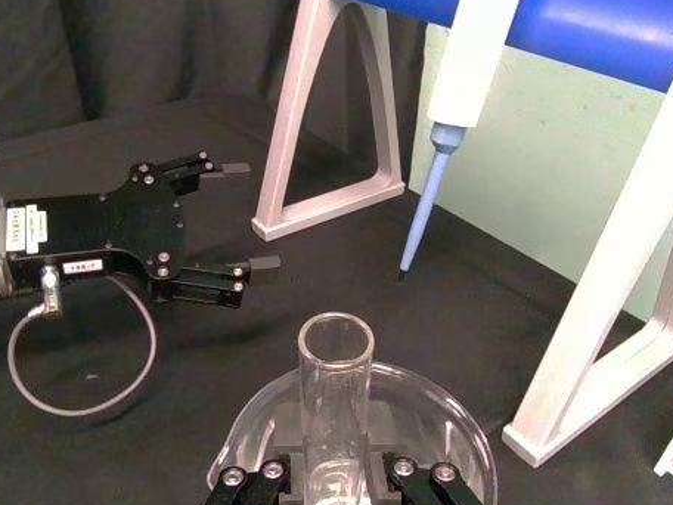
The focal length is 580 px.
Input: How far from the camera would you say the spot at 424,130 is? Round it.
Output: 92cm.
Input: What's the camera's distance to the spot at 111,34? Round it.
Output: 69cm.
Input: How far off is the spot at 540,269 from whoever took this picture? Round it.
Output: 51cm.
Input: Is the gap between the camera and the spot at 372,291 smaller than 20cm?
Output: No.
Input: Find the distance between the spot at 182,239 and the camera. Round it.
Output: 33cm.
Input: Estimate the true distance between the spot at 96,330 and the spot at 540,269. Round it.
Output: 37cm.
